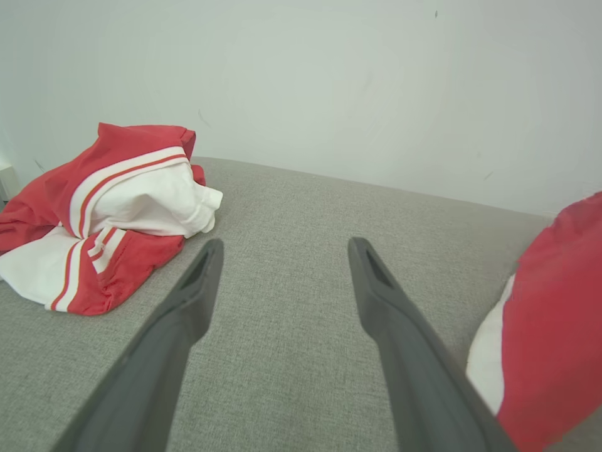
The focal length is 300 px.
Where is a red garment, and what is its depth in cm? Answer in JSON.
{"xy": [110, 270], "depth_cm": 22.6}
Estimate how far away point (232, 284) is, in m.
0.25
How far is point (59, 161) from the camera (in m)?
0.75
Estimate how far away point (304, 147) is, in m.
0.62
